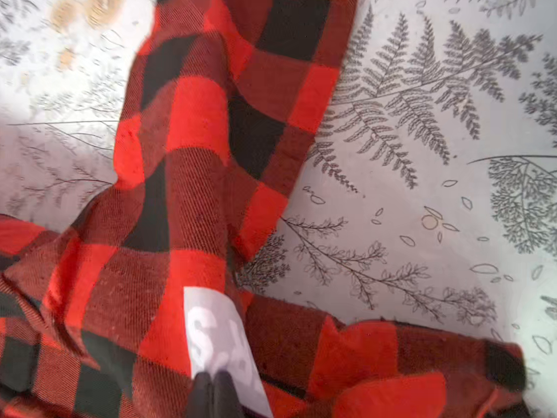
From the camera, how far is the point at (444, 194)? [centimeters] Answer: about 20.0 cm
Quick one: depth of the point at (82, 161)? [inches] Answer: about 9.6 in
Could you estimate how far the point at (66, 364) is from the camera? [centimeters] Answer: about 22.6 cm
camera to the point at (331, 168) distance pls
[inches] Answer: about 8.3 in
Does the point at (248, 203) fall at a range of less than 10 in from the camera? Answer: yes
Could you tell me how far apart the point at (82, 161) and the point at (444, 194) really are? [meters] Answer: about 0.249 m
